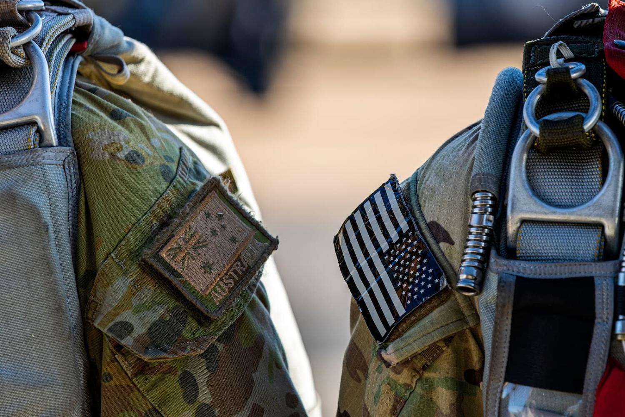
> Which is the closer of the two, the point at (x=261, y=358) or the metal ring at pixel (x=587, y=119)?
The metal ring at pixel (x=587, y=119).
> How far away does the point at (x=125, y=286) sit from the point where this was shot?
28.2 inches.
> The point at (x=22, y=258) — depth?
27.3 inches.
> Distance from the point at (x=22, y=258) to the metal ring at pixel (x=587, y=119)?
13.4 inches.
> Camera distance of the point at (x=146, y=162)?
29.3 inches.
